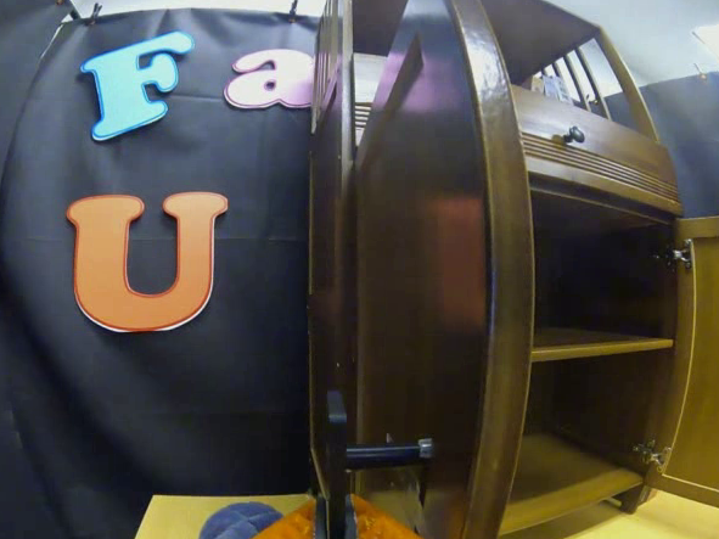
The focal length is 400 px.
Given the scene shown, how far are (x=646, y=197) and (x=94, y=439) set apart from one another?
1021 mm

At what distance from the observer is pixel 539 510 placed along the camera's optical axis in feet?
1.34

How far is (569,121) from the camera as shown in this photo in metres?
0.41

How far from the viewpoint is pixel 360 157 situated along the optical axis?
319mm

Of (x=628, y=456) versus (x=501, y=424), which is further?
(x=628, y=456)

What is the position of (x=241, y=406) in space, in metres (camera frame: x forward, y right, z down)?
(0.662, -0.222, 0.287)

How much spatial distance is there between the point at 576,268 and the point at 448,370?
0.69 meters

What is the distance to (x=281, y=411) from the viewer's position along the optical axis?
2.263ft

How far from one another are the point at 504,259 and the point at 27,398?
804mm

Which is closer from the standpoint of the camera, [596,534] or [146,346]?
[596,534]

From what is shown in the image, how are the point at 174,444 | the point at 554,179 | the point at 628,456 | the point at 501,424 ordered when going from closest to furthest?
the point at 501,424, the point at 554,179, the point at 628,456, the point at 174,444

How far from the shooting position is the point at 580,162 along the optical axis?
39.5 cm

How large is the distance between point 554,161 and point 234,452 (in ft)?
2.48

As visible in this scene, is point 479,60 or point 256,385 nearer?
point 479,60

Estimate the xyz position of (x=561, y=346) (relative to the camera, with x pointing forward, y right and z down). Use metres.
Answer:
(0.408, 0.240, 0.093)

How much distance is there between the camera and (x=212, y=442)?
63.2cm

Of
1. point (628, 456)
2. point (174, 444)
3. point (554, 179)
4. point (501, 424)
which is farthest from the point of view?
point (174, 444)

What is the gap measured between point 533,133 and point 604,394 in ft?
1.73

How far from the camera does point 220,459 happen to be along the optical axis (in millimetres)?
634

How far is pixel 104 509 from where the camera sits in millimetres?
521

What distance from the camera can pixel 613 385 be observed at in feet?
1.82

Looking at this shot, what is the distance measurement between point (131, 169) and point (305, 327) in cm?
49.3

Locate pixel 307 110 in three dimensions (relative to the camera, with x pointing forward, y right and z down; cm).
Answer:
(77.2, -10.6, -39.4)
